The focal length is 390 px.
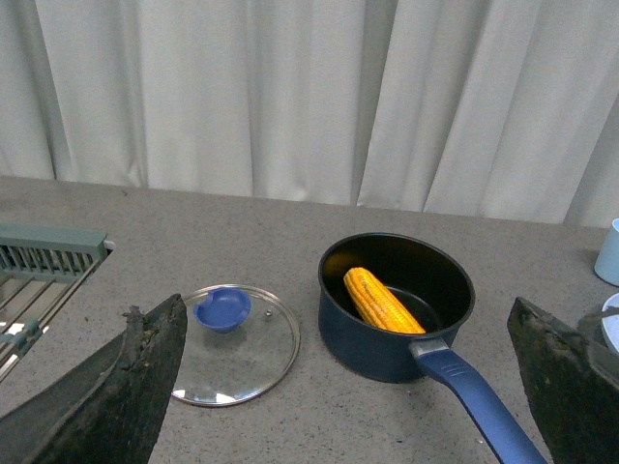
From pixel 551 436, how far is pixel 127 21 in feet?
2.350

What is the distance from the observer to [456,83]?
602mm

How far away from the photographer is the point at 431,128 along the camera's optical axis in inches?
25.38

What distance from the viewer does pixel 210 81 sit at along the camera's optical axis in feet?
2.027

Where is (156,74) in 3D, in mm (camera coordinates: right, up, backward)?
(-248, 265, -622)

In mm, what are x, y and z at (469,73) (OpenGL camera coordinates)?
(238, 244, -569)

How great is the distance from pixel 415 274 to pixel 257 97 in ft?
1.268

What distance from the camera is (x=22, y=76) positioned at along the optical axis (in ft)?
2.128

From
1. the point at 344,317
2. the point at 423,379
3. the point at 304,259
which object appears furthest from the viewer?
the point at 304,259

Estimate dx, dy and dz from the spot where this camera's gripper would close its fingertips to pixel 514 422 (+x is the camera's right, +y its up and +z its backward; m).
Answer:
(0.133, -0.111, -0.166)

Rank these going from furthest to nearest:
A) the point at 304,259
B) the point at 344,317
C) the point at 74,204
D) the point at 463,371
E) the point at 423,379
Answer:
1. the point at 74,204
2. the point at 304,259
3. the point at 423,379
4. the point at 344,317
5. the point at 463,371

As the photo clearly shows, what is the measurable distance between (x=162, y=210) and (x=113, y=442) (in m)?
0.658

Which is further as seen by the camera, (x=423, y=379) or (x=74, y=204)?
(x=74, y=204)

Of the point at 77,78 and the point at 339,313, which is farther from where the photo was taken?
the point at 77,78

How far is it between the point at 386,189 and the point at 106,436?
671mm

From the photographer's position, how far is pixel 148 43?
0.596 m

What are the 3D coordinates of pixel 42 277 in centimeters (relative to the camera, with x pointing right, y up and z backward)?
(-43.6, -6.5, -62.3)

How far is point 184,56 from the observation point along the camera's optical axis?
60.1 centimetres

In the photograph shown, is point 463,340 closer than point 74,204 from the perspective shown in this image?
Yes

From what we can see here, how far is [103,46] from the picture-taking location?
0.607m

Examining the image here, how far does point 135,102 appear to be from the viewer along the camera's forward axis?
26.06 inches

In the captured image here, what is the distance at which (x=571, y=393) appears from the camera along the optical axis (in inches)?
3.05

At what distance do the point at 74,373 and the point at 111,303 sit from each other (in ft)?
1.548

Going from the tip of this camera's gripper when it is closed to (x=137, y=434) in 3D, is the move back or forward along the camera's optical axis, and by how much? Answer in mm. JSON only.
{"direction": "back", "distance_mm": 26}

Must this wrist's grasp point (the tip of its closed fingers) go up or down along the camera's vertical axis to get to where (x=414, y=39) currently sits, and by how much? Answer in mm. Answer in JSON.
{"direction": "up", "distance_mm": 305}

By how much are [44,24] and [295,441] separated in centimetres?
68.2

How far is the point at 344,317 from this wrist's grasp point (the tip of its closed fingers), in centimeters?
29.0
